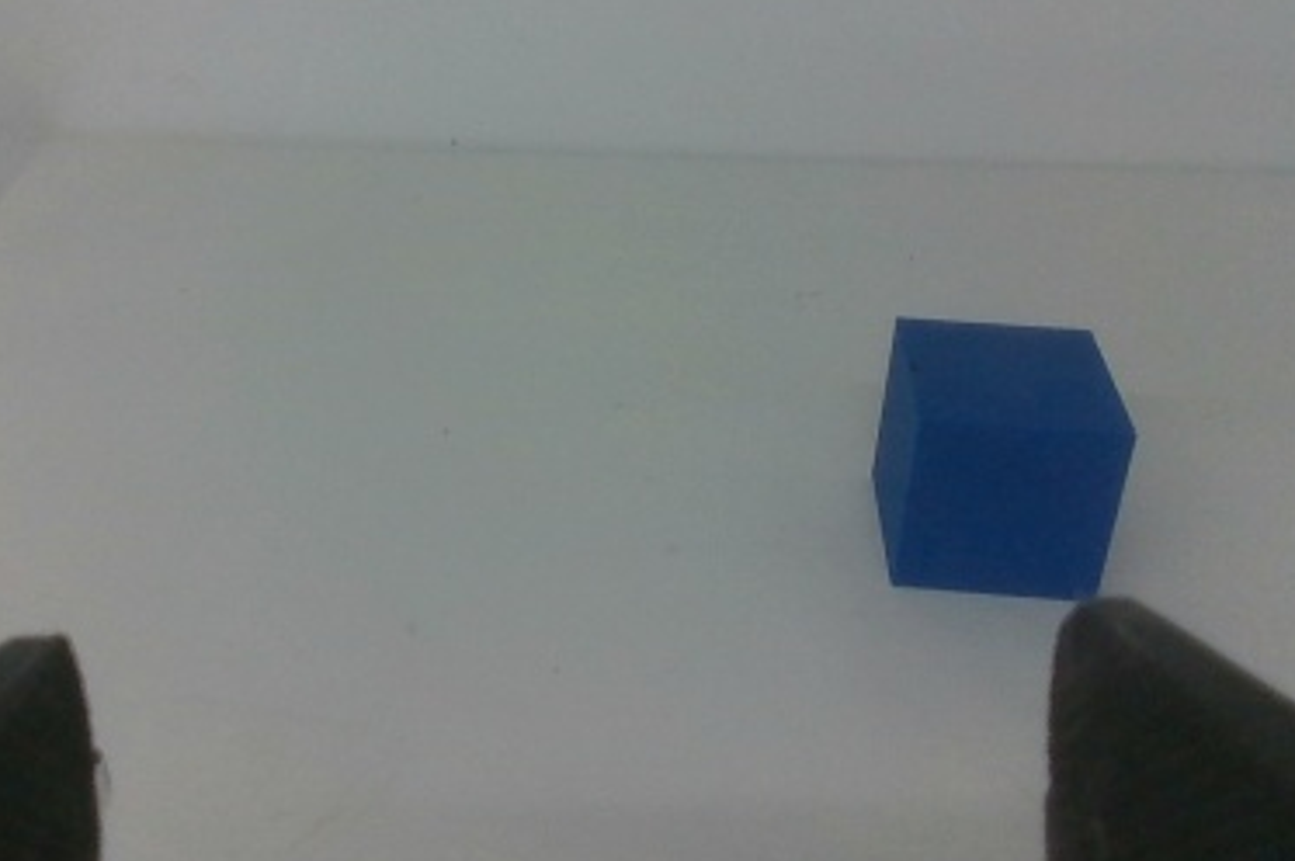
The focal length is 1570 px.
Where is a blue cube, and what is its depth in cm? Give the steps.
Pixel: (1005, 460)
Endpoints: (994, 591), (1012, 328)
Apparent size = sqrt((1012 - 994)**2 + (591 - 328)**2) = 264 px
True size ~ 6.6 cm
Distance = focal length * true size / apparent size = 1570 * 6.6 / 264 = 39.2 cm
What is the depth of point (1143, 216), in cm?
59.3
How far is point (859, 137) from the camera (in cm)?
62.2
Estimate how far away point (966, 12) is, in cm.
59.7
